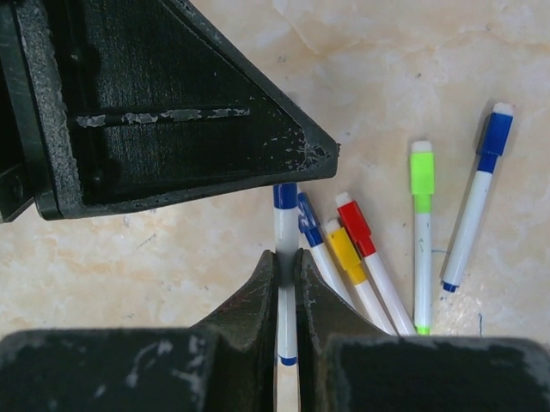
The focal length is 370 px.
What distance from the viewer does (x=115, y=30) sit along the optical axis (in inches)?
3.61

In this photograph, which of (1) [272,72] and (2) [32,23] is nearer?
(2) [32,23]

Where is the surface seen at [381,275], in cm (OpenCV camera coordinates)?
(6.3, 4.1, 21.6)

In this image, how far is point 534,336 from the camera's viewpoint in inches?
7.90

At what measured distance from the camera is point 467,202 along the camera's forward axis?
206 mm

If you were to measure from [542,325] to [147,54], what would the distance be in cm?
23.7

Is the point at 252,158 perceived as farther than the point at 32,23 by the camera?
Yes

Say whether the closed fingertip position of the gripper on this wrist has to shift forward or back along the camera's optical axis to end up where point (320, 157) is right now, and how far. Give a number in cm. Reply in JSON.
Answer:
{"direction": "back", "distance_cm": 2.9}

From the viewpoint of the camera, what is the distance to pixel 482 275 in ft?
0.69

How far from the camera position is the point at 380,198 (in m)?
0.23

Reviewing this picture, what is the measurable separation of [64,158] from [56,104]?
0.040 ft

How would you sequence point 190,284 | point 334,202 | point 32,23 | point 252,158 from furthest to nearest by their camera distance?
point 190,284 → point 334,202 → point 252,158 → point 32,23

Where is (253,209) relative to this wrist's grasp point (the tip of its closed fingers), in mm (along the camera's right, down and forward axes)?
(-20, -19, 99)

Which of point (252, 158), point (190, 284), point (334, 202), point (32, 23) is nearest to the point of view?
point (32, 23)

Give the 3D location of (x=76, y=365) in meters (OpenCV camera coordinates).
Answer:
(-0.018, 0.014, 0.034)

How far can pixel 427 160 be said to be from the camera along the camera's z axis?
8.13 inches

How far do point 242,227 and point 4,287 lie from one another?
0.678ft

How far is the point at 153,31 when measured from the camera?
0.10 metres

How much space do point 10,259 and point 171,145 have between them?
275 mm

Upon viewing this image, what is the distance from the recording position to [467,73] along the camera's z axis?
0.21 meters

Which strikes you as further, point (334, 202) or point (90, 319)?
point (90, 319)

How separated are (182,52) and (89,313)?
0.25 m

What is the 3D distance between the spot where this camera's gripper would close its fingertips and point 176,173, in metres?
0.06

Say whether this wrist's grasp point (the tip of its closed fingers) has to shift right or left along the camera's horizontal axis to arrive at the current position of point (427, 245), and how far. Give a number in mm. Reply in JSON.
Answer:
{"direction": "right", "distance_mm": 82}

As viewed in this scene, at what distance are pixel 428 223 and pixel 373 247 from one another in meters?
0.04

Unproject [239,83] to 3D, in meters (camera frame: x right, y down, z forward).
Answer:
(-0.010, -0.034, 0.105)

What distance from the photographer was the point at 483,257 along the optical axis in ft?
0.69
